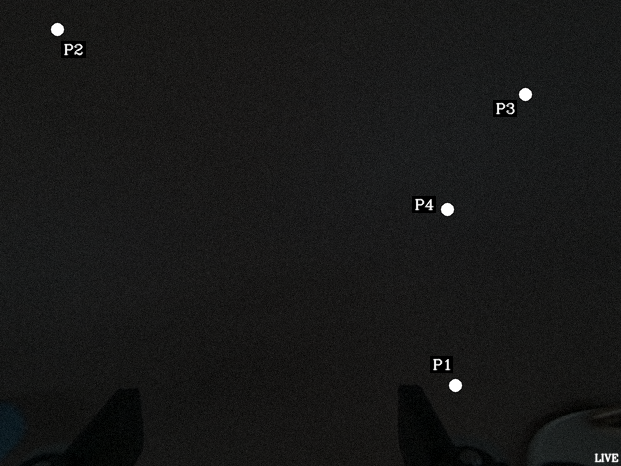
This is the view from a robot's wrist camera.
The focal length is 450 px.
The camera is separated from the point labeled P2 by 481 millimeters.
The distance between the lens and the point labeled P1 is 477 millimeters.
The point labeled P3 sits 461 millimeters from the camera.
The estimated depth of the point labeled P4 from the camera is 470 millimeters.
